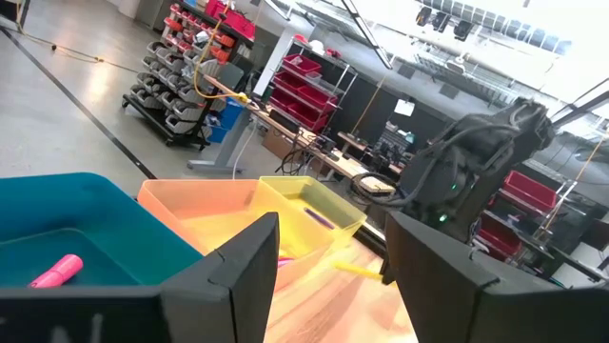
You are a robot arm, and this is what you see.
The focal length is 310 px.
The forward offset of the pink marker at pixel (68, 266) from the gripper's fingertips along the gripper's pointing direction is 0.125 meters.
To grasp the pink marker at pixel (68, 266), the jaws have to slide left.
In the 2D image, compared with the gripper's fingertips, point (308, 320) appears lower.
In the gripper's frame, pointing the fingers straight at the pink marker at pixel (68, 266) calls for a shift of 0.218 meters left and 0.111 meters down.
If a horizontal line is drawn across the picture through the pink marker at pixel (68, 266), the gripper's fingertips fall above it.
